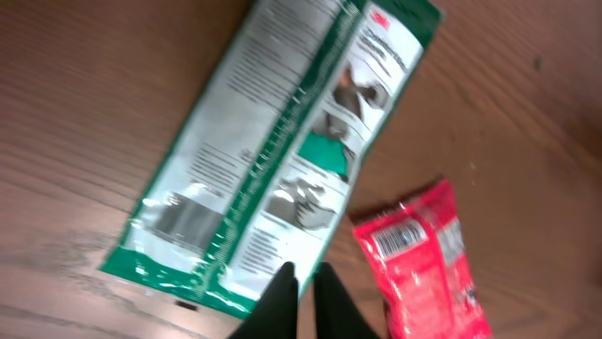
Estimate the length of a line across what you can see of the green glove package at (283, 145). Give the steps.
Real size ≈ 12.8 cm
Edges: (200, 99), (353, 185)
Size in the image = √((353 - 200)² + (185 - 99)²) = 176 px
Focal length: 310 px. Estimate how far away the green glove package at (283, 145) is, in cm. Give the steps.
Depth = focal length · real size / size in the image = 310 · 12.8 / 176 = 22.5 cm
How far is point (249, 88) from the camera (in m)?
0.21
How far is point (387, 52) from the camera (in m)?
0.24
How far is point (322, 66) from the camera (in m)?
0.22
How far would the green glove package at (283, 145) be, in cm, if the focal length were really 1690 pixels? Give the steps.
Depth = focal length · real size / size in the image = 1690 · 12.8 / 176 = 122.9 cm
